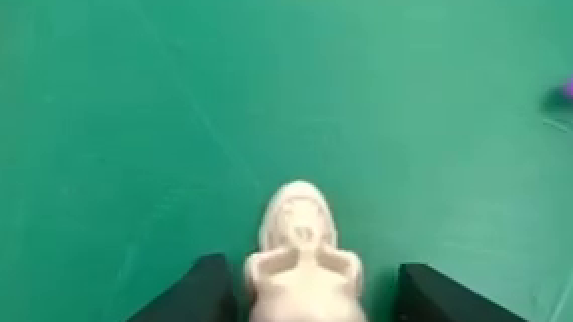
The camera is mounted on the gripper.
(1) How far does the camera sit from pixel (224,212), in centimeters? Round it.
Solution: 10cm
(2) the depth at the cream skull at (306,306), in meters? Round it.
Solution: 0.09m
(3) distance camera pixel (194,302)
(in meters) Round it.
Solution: 0.09m
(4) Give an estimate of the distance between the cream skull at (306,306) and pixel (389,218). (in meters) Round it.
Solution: 0.02m
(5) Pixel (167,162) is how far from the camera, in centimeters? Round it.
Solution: 11cm
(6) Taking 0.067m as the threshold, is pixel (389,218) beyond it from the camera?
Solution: yes
